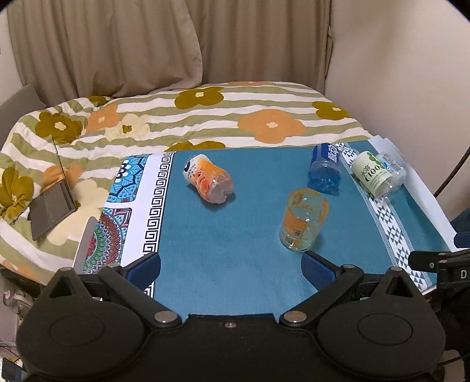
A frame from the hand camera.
**Question:** Compute the depth of the white-green cup near [373, 176] in camera coordinates.
**Answer:** about 36 cm

**Question:** Measure the orange cup near [210, 182] to the white-green cup near [373, 176], straight line.
**Answer:** about 31 cm

**Question:** Could you estimate how far the orange cup near [210, 182] is from the camera?
**Answer:** about 35 cm

**Question:** Does the orange cup near [210, 182] fit in 4 cm of space side to side? Yes or no?
**Answer:** no

**Question:** Which is the far one, the blue cup near [325, 169] or the flowered striped blanket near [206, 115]?
**Answer:** the flowered striped blanket

**Question:** Estimate depth: the dark tablet.
**Answer:** about 62 cm

